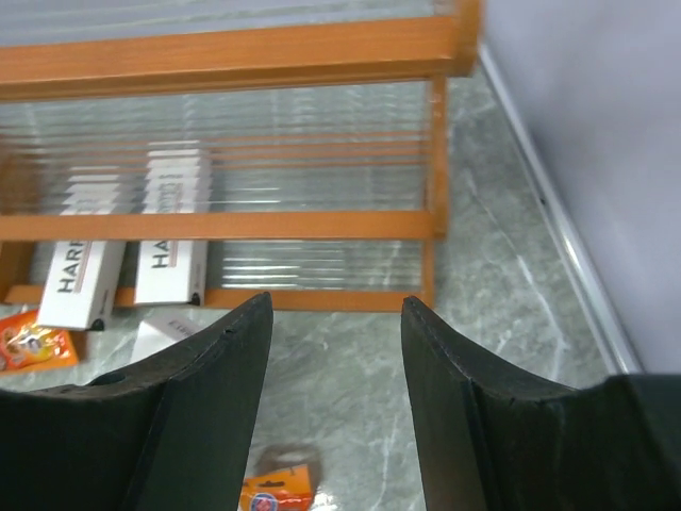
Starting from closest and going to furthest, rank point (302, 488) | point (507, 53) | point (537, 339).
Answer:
point (302, 488), point (537, 339), point (507, 53)

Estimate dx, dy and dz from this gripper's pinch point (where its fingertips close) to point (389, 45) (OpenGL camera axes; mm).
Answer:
(22, 104, -22)

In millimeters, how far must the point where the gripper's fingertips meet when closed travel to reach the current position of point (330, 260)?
310

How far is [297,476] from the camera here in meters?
0.387

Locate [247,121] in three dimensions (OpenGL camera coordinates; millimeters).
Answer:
(-123, 160, -508)

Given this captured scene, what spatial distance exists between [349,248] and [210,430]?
1.233 ft

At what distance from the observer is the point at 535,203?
445 millimetres

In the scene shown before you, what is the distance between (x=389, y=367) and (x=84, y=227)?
30.3 cm

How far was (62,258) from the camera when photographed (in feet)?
1.429

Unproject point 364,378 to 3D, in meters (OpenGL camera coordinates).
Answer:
(0.016, -0.128, -0.428)

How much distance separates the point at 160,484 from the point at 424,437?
6.0 cm

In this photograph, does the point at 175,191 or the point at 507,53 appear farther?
the point at 507,53

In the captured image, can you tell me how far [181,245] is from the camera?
42.1cm

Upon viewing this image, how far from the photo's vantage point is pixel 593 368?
0.404 metres

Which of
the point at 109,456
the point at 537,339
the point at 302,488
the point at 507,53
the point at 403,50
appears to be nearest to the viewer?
the point at 109,456

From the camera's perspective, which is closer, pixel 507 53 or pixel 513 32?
pixel 513 32

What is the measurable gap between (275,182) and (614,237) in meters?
0.361

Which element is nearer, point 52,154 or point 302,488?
point 302,488

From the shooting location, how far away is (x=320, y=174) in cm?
48.1

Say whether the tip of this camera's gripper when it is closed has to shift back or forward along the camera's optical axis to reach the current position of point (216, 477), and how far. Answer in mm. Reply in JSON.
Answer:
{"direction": "back", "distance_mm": 59}

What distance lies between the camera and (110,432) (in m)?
0.052

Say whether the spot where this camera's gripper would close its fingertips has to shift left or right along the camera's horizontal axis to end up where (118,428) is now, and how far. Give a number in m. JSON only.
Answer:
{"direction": "left", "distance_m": 0.024}

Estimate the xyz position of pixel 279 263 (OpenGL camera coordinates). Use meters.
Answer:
(-0.077, -0.011, -0.464)

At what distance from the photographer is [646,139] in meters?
0.326

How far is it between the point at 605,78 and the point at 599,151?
0.067 meters

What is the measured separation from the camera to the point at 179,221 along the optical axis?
31.5 centimetres

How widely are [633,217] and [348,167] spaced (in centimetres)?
28.5
